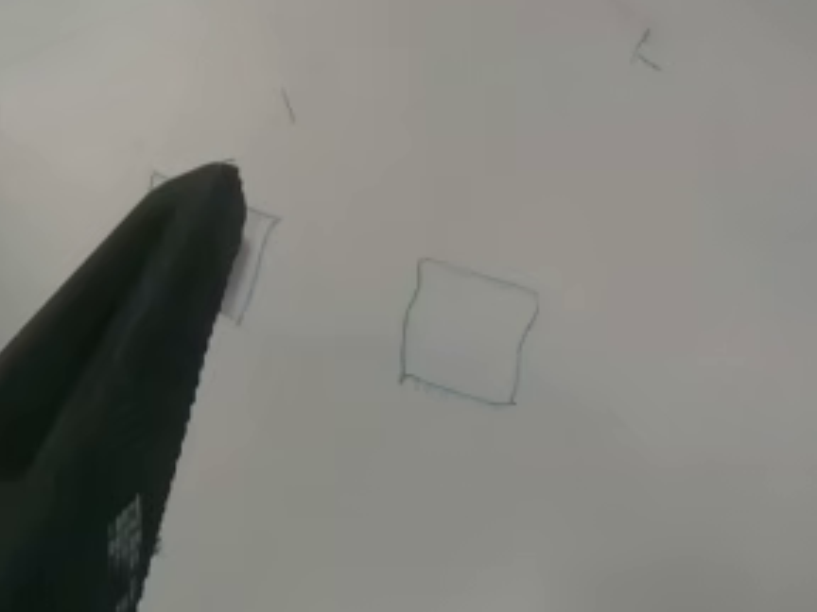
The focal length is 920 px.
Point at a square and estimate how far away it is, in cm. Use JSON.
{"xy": [469, 318], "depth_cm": 36.7}
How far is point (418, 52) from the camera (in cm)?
37.6
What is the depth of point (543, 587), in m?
0.359
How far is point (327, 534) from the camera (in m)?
0.354
